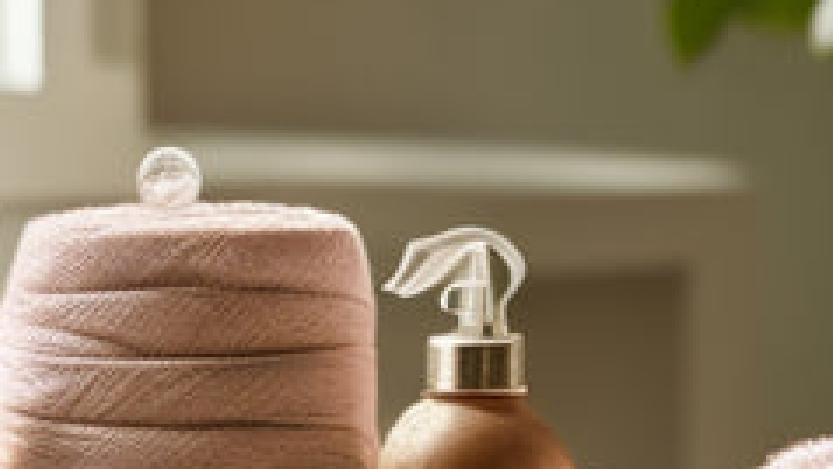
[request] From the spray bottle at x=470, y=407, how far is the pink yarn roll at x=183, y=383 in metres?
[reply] about 0.09 m
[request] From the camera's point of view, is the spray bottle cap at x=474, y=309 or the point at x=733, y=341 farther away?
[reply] the point at x=733, y=341
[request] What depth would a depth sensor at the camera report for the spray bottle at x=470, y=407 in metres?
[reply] about 1.38 m
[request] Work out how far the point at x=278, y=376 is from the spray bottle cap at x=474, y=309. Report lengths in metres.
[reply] about 0.07 m
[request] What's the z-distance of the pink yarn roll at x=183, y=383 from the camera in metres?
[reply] about 1.33 m
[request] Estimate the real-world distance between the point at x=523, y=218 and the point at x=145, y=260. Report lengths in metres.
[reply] about 0.58 m
